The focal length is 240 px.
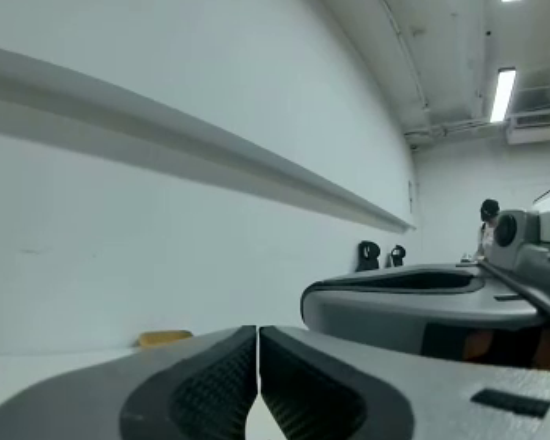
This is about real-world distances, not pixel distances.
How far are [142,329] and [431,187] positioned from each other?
5.079 meters

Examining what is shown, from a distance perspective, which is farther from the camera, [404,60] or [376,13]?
[404,60]

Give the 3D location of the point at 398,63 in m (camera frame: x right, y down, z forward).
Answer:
(1.499, -1.837, 2.355)

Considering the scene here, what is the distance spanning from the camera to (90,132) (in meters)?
0.568

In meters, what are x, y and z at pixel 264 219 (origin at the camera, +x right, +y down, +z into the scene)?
(-0.049, -0.004, 1.147)

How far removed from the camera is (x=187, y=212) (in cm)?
82.8

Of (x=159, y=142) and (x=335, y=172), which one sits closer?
(x=159, y=142)

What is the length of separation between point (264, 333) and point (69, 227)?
70.6 cm

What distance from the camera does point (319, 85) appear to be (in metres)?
1.389

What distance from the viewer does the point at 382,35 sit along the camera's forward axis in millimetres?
1978

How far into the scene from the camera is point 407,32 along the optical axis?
6.693ft

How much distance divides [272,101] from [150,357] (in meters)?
1.094

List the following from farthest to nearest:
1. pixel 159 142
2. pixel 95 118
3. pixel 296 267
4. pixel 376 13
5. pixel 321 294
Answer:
pixel 376 13 > pixel 296 267 > pixel 159 142 > pixel 95 118 > pixel 321 294

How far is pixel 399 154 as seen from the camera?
330.1 centimetres

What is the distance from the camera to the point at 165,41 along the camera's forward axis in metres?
0.595

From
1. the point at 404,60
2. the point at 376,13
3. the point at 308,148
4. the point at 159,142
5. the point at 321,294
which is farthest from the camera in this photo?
the point at 404,60

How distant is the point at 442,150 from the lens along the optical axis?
4140 mm

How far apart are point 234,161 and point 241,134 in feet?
0.632

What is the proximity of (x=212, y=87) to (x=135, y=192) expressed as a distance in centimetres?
44.8

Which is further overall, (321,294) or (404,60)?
(404,60)

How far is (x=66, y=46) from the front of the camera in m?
0.377

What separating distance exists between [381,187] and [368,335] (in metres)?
2.426

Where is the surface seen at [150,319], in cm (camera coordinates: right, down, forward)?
(-40.8, 33.6, 69.4)
